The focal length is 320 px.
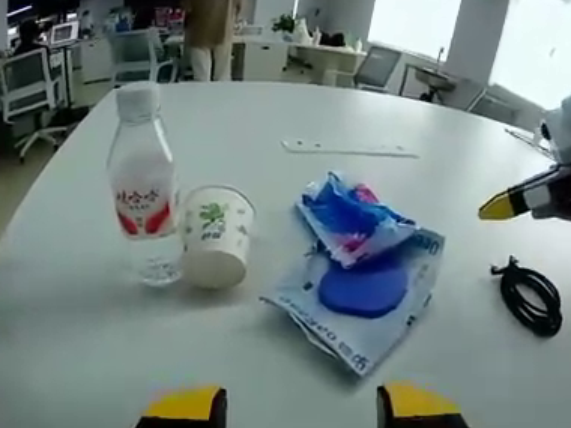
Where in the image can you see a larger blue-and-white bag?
(356,301)

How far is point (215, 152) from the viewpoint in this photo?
518mm

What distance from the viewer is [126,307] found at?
0.247m

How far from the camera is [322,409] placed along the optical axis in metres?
0.194

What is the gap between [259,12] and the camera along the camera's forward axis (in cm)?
495.3

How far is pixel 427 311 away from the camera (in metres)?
0.280

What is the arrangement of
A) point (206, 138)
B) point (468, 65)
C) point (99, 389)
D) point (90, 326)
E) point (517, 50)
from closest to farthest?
point (99, 389)
point (90, 326)
point (206, 138)
point (517, 50)
point (468, 65)

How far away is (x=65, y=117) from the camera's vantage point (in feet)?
8.360

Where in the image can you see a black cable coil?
[529, 296]

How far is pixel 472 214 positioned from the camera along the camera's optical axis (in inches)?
18.09

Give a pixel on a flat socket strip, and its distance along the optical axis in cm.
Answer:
(344, 152), 57.5 cm

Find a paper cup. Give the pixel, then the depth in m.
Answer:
[214,242], 0.252 m

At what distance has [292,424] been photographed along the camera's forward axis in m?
0.183

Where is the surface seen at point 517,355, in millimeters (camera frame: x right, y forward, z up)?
(238, 235, -138)

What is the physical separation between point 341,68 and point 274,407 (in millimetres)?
3721

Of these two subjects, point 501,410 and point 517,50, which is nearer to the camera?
point 501,410

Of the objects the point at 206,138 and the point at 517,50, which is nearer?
the point at 206,138

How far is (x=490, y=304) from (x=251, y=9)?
6.213 m

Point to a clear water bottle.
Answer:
(143, 201)

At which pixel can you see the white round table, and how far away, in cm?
(53, 359), 18.8 cm

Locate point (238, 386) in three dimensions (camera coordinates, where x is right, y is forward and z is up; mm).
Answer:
(-36, 203, -123)

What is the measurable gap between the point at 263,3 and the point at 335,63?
279.6 centimetres

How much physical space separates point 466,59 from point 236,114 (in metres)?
2.890
